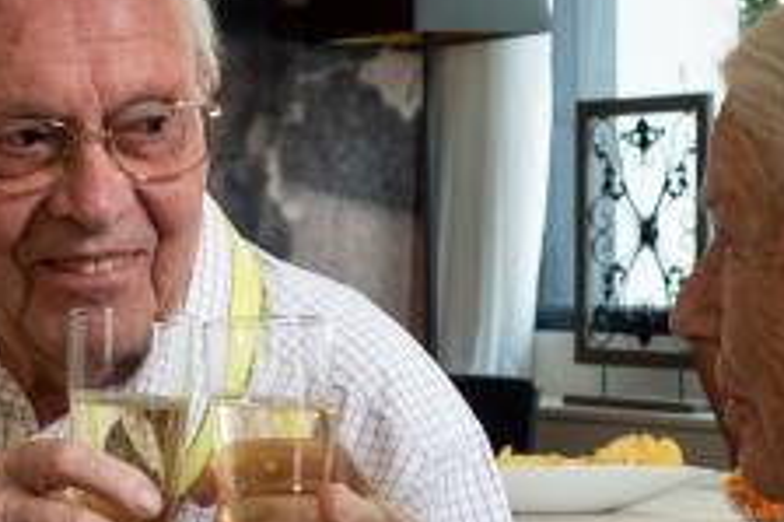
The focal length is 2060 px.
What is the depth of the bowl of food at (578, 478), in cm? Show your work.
Edges: (505, 488), (685, 464)
Actual size ≈ 29.0 cm
Size in the image = √((685 - 505)² + (488 - 464)²) = 182 px
Depth = focal length × actual size / size in the image = 2060 × 29.0 / 182 = 328.2 cm
